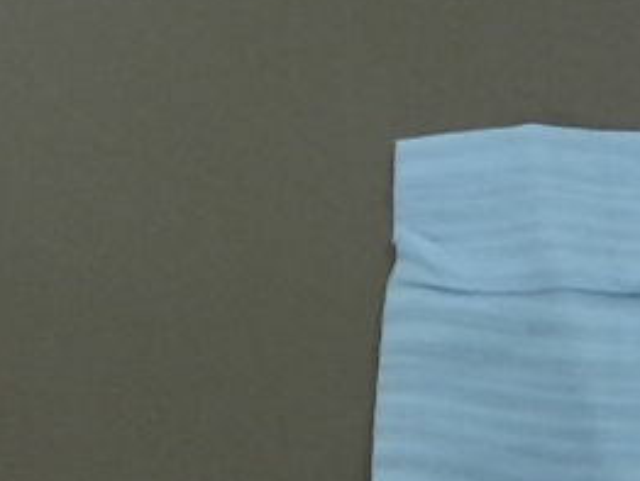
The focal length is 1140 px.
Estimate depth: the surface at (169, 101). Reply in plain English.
Estimated at 7.5 inches.

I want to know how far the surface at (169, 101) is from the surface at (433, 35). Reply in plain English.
Straight line: 1.8 inches.

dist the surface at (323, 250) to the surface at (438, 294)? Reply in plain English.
0.8 inches

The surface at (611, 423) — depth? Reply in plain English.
6.6 inches.

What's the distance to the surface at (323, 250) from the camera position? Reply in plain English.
I'd estimate 7.1 inches.

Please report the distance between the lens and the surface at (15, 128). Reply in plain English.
Looks like 7.5 inches.

